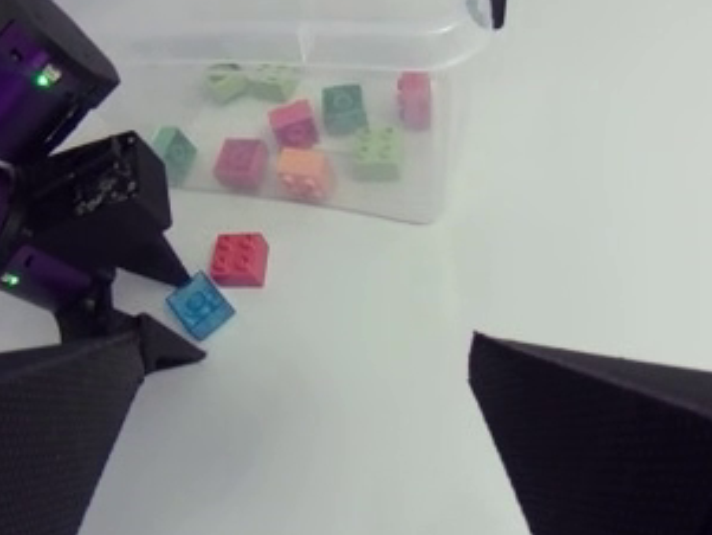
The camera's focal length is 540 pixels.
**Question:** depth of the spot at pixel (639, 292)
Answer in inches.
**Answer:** 12.0 inches.

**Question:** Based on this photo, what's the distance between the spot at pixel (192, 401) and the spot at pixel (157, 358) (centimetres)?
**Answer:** 6.8 centimetres.

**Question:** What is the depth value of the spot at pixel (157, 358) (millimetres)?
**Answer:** 266 millimetres.

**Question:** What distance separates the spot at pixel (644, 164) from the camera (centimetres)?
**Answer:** 34.4 centimetres.

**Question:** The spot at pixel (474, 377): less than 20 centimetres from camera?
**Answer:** Yep.

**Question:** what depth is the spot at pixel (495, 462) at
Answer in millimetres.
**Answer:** 277 millimetres.

